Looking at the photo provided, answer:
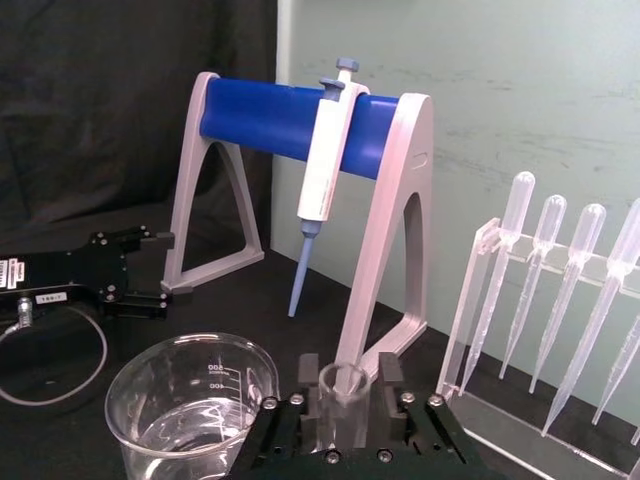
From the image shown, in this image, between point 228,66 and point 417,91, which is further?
point 228,66

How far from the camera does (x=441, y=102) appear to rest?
0.703 metres

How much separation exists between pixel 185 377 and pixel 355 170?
21.6 centimetres

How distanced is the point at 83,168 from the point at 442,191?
66.7cm

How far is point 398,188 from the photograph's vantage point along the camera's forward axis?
32.0 centimetres

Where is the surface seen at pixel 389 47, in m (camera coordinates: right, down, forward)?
(0.132, -0.363, 0.735)

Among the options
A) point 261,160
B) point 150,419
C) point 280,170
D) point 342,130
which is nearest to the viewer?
point 150,419

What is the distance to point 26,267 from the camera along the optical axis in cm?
32.5

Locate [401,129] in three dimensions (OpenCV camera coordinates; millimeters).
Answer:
(66, -89, 313)

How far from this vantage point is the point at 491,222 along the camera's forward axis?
0.986 ft

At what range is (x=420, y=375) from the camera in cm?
43.2

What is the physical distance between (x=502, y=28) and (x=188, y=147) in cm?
50.9

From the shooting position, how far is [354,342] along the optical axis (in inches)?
13.77

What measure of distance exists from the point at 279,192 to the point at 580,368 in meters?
0.844

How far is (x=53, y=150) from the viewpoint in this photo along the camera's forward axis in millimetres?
669

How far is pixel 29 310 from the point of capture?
1.012 feet

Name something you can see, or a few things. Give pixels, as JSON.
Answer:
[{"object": "test tube", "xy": [343, 383]}, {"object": "beaker", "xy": [190, 401]}]

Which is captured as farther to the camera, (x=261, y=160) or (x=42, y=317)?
(x=261, y=160)
